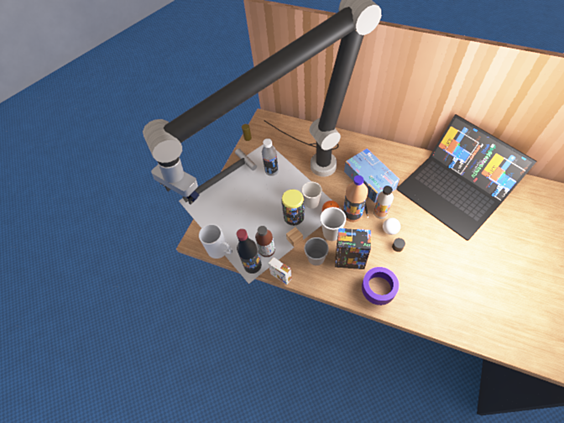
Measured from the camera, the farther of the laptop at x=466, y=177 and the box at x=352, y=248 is the laptop.
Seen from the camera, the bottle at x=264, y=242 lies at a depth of 1.18 m.
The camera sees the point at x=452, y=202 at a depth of 1.31 m.
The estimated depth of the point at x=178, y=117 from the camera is 0.96 m.
